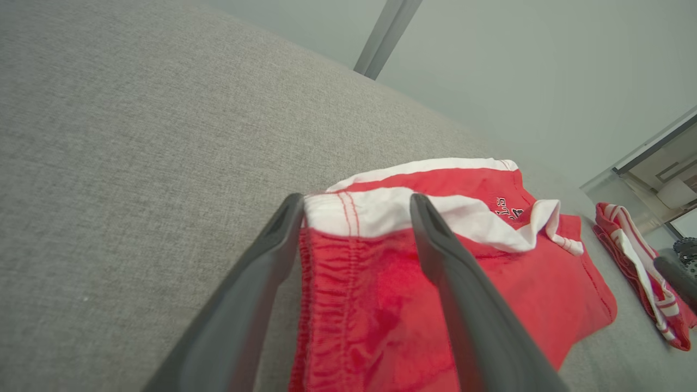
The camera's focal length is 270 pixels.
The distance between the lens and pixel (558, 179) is forty-eight centimetres.
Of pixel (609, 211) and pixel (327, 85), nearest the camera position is pixel (327, 85).
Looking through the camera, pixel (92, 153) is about twelve centimetres away.
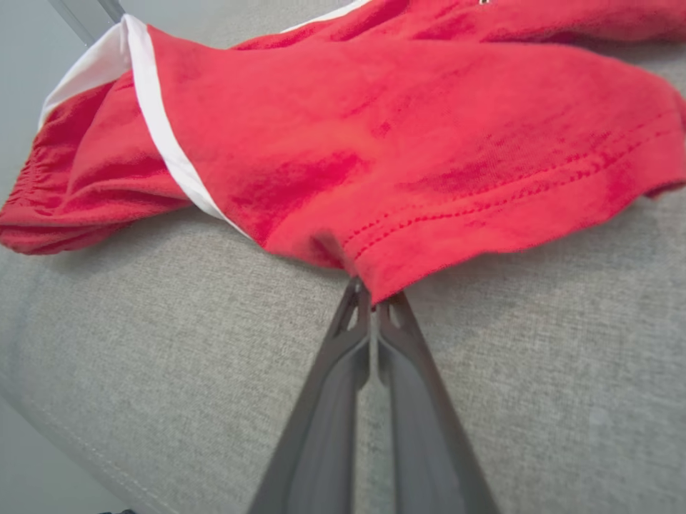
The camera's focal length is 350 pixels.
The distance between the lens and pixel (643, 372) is eight centimetres.
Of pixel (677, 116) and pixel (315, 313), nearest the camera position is pixel (677, 116).
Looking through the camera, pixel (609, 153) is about eight centimetres away.
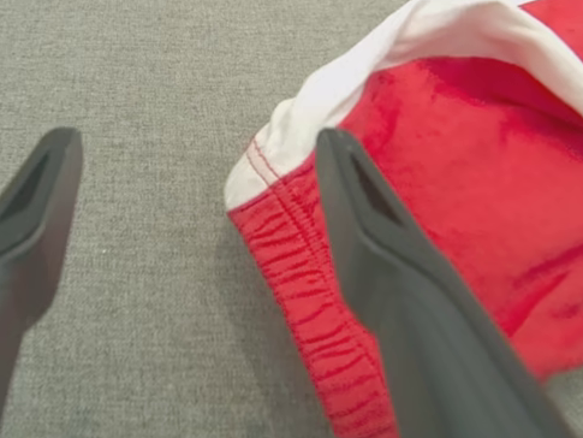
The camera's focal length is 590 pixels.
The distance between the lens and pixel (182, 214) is twenty centimetres.
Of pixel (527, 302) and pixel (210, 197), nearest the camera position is pixel (527, 302).
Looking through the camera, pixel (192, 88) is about twenty-three centimetres away.
